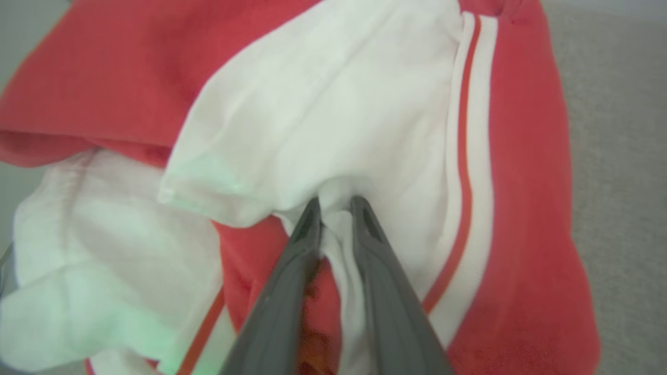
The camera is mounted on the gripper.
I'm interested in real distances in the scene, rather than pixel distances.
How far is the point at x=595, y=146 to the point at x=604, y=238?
4.6 cm
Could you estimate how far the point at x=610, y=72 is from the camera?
13.0 cm
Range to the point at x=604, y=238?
10.1 cm
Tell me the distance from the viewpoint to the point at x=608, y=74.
13.0 cm
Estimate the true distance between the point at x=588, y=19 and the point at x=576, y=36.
2.4 cm
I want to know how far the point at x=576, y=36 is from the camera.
14.3 cm
